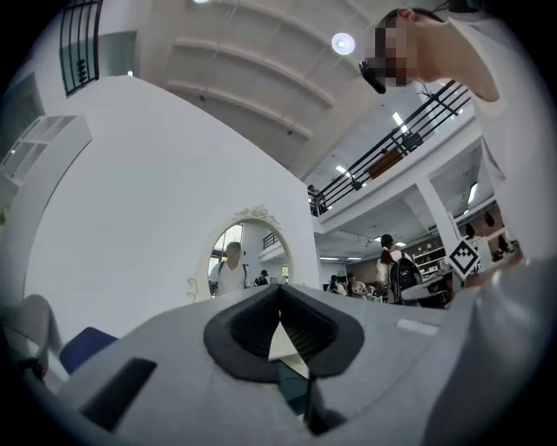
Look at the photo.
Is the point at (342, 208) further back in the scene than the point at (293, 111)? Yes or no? No
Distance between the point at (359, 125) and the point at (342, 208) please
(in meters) 3.30
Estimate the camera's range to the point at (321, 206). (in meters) 3.97
